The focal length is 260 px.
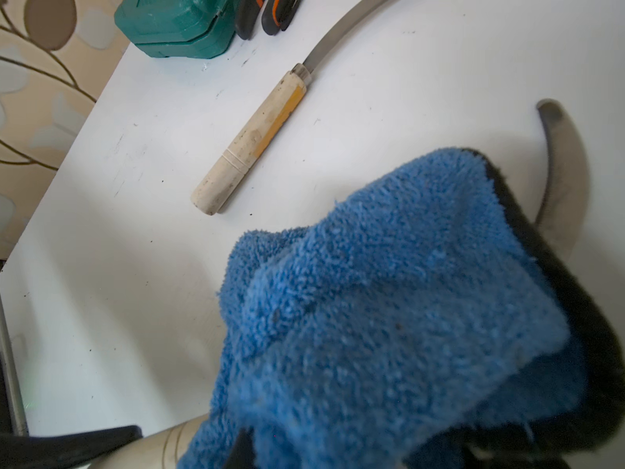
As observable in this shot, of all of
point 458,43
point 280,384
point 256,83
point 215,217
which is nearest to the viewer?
point 280,384

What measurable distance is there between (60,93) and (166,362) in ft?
1.674

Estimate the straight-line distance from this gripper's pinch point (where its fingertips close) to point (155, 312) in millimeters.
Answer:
186

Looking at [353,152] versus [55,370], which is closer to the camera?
[353,152]

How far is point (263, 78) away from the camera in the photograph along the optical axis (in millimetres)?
246

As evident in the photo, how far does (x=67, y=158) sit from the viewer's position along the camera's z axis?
40.7 centimetres

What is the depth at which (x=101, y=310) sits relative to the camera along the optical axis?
0.259 m

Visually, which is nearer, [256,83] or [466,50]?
[466,50]

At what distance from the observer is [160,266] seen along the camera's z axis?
23.7cm

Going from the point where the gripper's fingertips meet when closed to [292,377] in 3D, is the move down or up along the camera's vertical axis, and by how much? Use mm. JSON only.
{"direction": "up", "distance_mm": 18}

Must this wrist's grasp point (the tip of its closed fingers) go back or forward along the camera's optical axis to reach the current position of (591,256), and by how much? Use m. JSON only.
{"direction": "forward", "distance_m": 0.025}

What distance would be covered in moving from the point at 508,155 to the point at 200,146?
249mm

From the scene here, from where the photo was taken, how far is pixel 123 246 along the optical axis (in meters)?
0.272

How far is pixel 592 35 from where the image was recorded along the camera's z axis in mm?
144

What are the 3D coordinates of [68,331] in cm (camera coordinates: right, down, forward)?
(-27.2, 10.1, 27.5)

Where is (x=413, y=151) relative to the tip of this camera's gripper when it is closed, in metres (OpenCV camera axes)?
(0.067, -0.096, 0.069)

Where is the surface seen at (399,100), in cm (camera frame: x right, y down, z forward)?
(5.7, -8.4, 17.9)

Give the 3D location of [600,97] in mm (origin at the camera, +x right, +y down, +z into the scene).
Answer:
(138, -62, 135)

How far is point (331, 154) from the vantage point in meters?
0.190

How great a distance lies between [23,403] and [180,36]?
417mm

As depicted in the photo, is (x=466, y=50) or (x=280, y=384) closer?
(x=280, y=384)

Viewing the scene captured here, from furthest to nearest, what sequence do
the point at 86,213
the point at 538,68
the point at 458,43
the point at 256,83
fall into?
the point at 86,213 → the point at 256,83 → the point at 458,43 → the point at 538,68

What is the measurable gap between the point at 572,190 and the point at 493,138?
0.041 meters

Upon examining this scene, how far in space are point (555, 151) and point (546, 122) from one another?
0.051 feet

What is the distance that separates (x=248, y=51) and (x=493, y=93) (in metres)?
0.228

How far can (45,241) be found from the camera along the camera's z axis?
1.182 ft

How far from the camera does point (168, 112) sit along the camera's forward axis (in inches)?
12.01
